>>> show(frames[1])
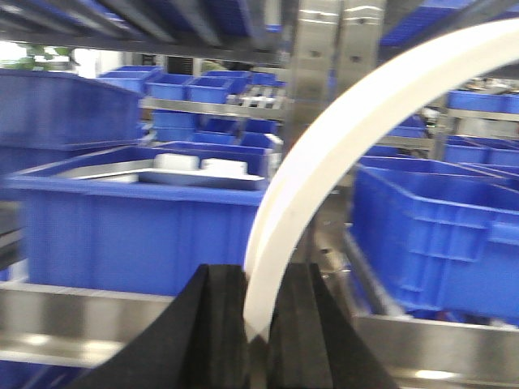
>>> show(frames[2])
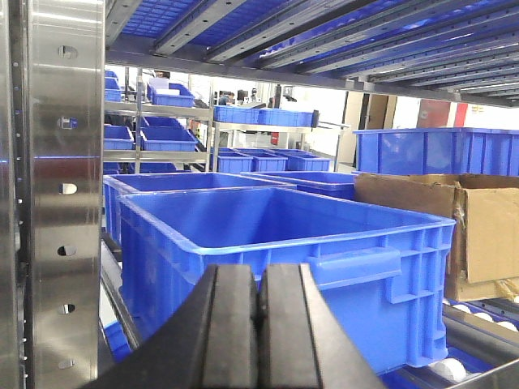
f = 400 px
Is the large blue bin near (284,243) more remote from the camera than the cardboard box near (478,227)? no
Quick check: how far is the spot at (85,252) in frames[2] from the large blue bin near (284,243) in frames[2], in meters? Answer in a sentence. The actual distance between the spot at (85,252) in frames[2] and the large blue bin near (284,243) in frames[2] is close to 0.171 m.
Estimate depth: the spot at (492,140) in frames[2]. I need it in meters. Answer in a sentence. The distance from the camera to the spot at (492,140) in frames[2] comes out to 0.987 m.
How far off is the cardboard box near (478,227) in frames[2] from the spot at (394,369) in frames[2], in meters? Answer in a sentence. Measured point to point, the spot at (394,369) in frames[2] and the cardboard box near (478,227) in frames[2] are 0.307 m apart.
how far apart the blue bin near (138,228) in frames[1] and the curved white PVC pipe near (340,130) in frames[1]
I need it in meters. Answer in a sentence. The real-world distance between the blue bin near (138,228) in frames[1] and the curved white PVC pipe near (340,130) in frames[1] is approximately 0.491 m.
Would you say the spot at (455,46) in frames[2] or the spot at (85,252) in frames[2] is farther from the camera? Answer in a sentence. From the camera's viewpoint, the farther of the spot at (455,46) in frames[2] and the spot at (85,252) in frames[2] is the spot at (455,46) in frames[2].
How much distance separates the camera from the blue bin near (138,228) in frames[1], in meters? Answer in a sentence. The camera depth at the blue bin near (138,228) in frames[1] is 0.542 m.
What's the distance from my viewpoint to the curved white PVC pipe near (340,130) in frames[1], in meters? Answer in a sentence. The range from the camera to the curved white PVC pipe near (340,130) in frames[1] is 0.091 m.
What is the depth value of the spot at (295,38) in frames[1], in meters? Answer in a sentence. The distance between the lens and the spot at (295,38) in frames[1] is 0.548 m.
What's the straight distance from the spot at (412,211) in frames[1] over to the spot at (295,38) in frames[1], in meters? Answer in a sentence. Going straight from the spot at (412,211) in frames[1] to the spot at (295,38) in frames[1] covers 0.286 m.
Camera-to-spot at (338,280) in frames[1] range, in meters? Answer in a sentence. The distance from the camera to the spot at (338,280) in frames[1] comes out to 0.650 m.
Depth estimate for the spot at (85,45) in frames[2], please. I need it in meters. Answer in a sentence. Looking through the camera, the spot at (85,45) in frames[2] is about 0.283 m away.
